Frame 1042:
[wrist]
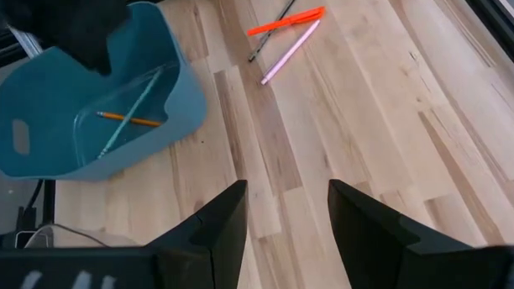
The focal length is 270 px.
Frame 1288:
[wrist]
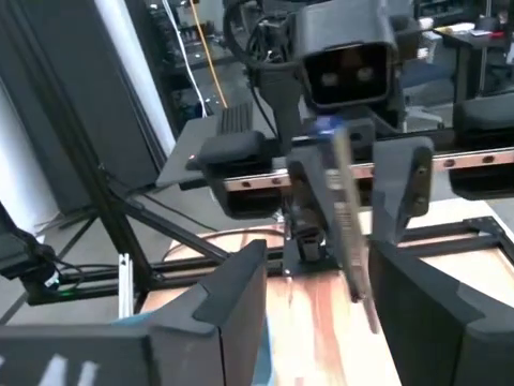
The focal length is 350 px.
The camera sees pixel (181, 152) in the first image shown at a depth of 43.8 cm.
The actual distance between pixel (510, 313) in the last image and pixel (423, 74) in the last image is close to 347.2 cm.
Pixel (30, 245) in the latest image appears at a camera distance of 77.4 cm.
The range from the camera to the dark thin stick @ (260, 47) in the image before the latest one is 46.4 cm.
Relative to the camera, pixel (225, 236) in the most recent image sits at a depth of 90.1 cm.
